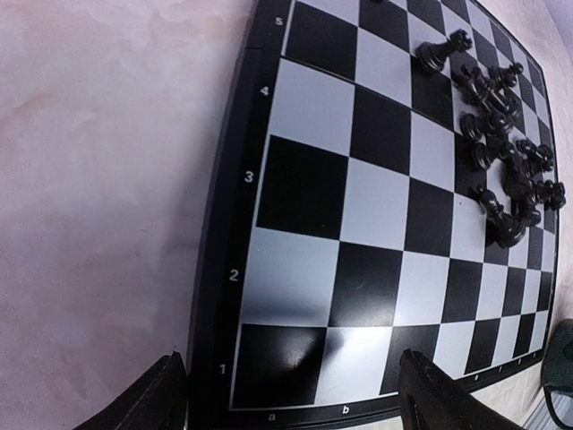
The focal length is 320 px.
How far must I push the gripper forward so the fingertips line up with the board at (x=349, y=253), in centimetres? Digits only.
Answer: 3.4
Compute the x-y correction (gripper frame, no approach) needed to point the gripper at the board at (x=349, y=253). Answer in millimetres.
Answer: 22 to the right, 24 up
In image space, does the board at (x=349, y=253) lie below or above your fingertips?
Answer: above
